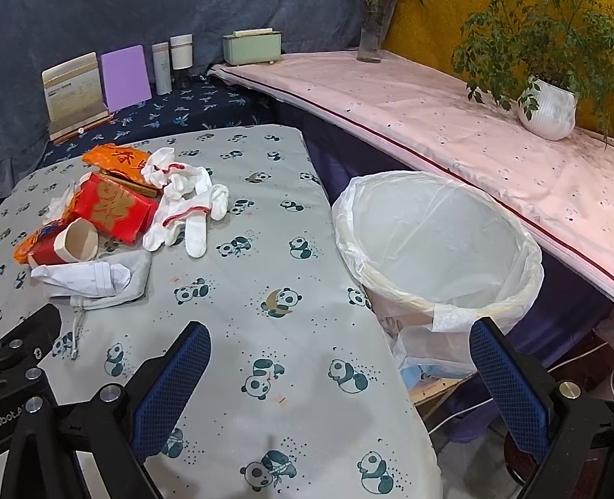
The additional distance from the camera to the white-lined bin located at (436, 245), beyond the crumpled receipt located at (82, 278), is 221 millimetres.
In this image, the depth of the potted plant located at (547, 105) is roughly 520 millimetres.
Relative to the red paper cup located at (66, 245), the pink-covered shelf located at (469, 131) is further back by 272 millimetres.
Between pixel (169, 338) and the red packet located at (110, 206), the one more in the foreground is pixel (169, 338).
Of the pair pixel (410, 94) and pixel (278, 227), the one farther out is pixel (410, 94).
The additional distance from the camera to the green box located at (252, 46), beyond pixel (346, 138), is 121 millimetres.
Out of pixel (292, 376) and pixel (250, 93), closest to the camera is pixel (292, 376).
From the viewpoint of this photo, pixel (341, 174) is 877 millimetres away.
